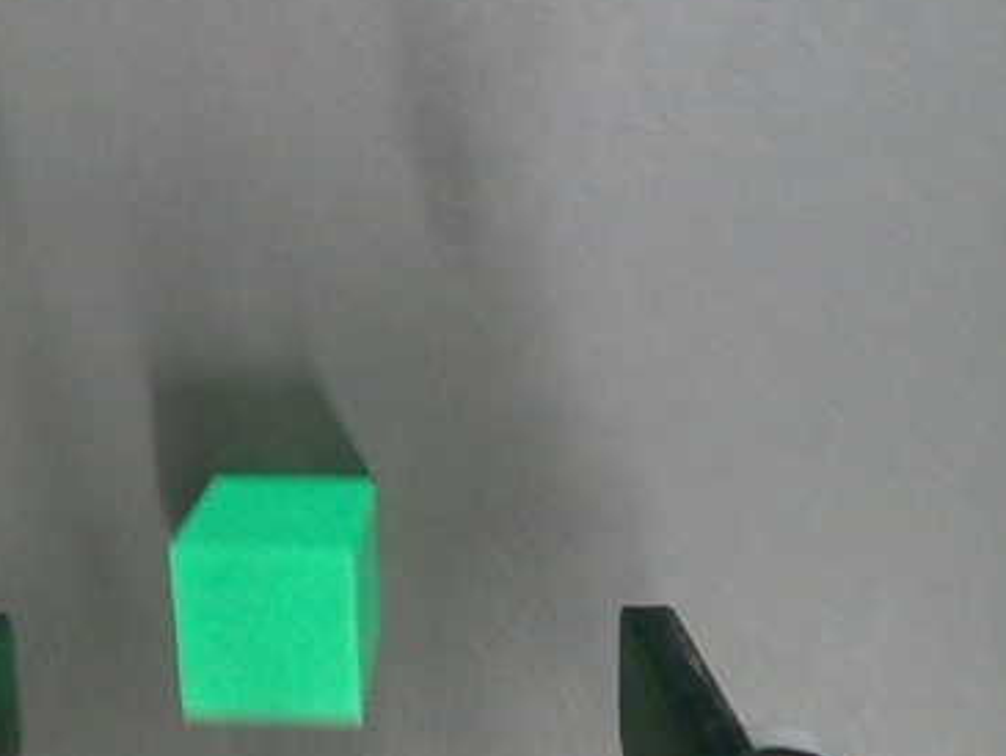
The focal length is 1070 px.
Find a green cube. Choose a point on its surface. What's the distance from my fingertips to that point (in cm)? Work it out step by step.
Where the fingertips would meet: pixel (321, 683), depth ≈ 16.4 cm
Green cube: pixel (274, 555), depth ≈ 19.9 cm
Ahead = object depth − fingertip depth = 19.9 − 16.4 = 3.5 cm
Right of the fingertips ≈ -1.1 cm
Down from the fingertips ≈ -1.1 cm
Total distance = √(ahead² + right² + down²) = √(3.5² + (-1.1)² + (-1.1)²) = 3.8 cm
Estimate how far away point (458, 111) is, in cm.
21.2
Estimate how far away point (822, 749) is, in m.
0.233
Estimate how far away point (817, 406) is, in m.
0.218
